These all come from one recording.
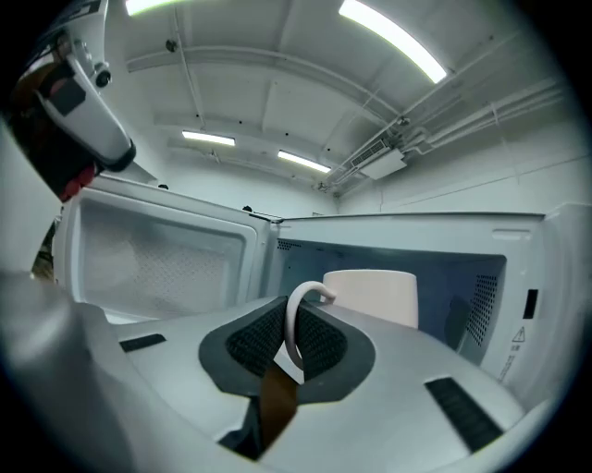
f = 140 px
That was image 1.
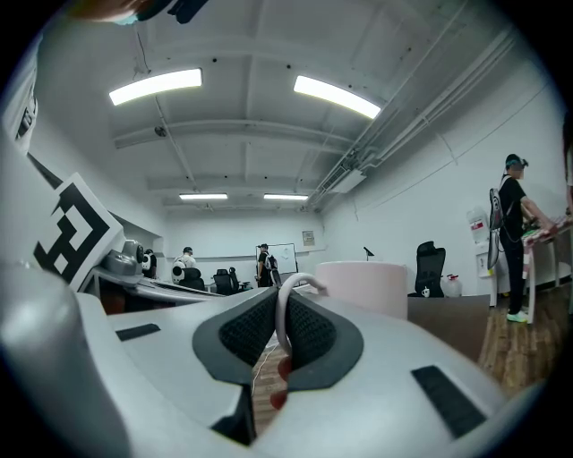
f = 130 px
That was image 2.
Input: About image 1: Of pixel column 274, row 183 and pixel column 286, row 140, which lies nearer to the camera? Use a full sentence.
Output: When pixel column 274, row 183 and pixel column 286, row 140 are compared by distance to the camera, the closer is pixel column 286, row 140.
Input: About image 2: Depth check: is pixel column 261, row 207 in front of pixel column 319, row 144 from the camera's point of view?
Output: No.
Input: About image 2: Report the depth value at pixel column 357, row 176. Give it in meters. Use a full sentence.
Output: The range from the camera to pixel column 357, row 176 is 2.86 meters.
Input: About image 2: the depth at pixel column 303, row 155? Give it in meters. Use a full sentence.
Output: From where the picture was taken, pixel column 303, row 155 is about 2.97 meters away.
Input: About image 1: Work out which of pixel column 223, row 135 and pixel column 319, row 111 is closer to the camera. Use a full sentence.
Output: Between pixel column 223, row 135 and pixel column 319, row 111, the one more in the foreground is pixel column 319, row 111.
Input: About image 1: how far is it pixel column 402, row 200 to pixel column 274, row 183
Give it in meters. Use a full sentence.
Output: Going straight from pixel column 402, row 200 to pixel column 274, row 183 covers 3.33 meters.
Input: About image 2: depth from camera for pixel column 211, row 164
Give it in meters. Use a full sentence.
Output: Pixel column 211, row 164 sits 2.85 meters from the camera.
